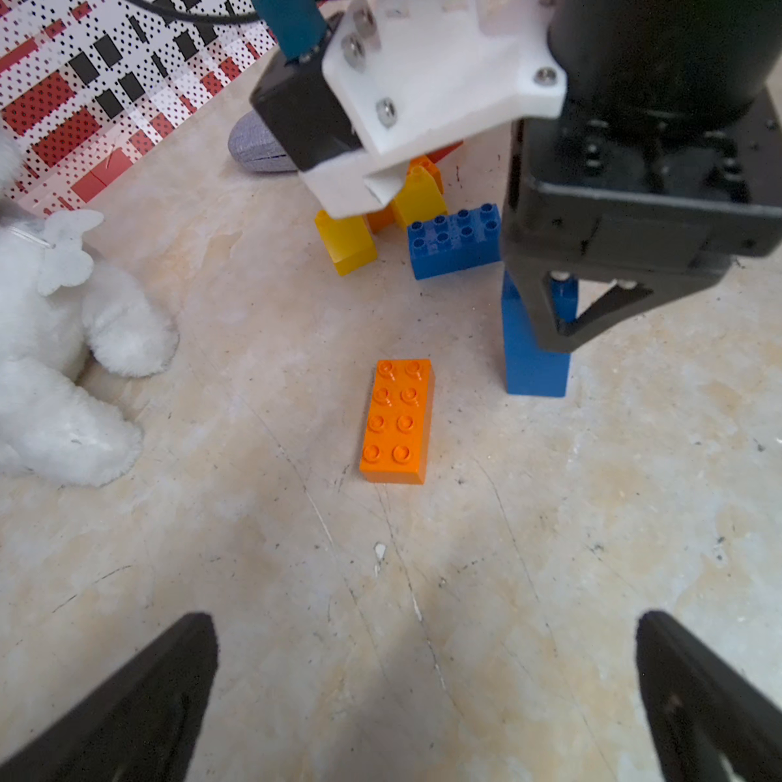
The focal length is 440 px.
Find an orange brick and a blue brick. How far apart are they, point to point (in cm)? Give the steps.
Orange brick: pixel (398, 421), depth ≈ 23.4 cm
Blue brick: pixel (450, 242), depth ≈ 29.0 cm
Difference across the image ≈ 11.1 cm
Depth difference = 29.0 - 23.4 = 5.6 cm
Straight-line distance = sqrt(difference across the image^2 + depth difference^2) = sqrt(11.1^2 + 5.6^2) = 12.4 cm
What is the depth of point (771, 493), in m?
0.203
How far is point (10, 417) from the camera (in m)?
0.239
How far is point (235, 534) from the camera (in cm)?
24.5
